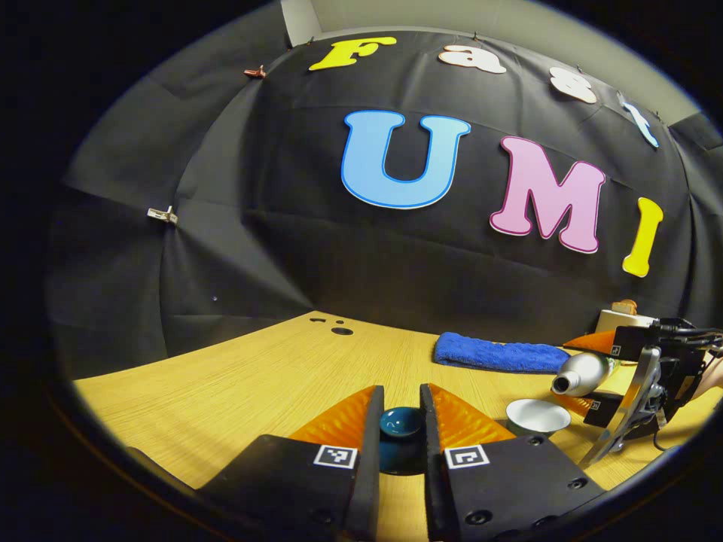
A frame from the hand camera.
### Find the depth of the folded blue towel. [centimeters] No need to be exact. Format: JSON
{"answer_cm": 43}

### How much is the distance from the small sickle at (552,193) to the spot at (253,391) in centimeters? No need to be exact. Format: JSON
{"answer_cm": null}

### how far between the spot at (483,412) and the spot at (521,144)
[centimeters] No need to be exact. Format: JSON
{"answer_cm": 71}

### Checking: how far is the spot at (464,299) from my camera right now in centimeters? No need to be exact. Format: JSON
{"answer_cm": 58}

